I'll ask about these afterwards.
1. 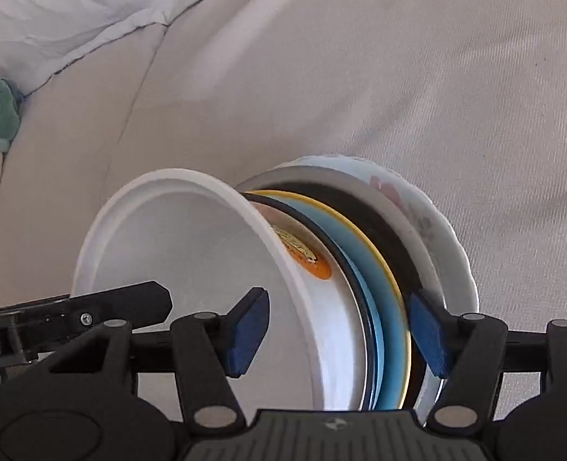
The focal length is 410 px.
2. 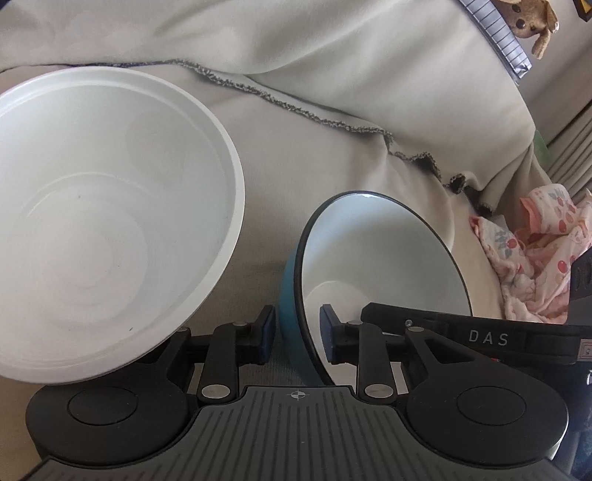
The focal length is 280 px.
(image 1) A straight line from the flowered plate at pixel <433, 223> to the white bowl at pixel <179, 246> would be 10.8 centimeters long.
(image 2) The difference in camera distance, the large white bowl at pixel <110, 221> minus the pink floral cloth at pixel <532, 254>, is -28.4 centimeters.
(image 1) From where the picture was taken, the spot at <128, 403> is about 5.9 centimeters away.
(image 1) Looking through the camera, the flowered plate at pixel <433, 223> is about 15.1 centimeters away.
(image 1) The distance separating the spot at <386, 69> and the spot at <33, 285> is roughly 59.2 centimeters.
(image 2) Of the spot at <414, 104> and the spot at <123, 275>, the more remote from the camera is the spot at <414, 104>.
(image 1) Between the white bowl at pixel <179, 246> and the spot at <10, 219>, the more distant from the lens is the spot at <10, 219>.
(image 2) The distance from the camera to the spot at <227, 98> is 25.6 centimeters.
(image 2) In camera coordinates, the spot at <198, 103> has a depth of 11.3 centimeters.
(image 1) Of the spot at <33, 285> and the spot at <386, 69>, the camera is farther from the spot at <33, 285>.
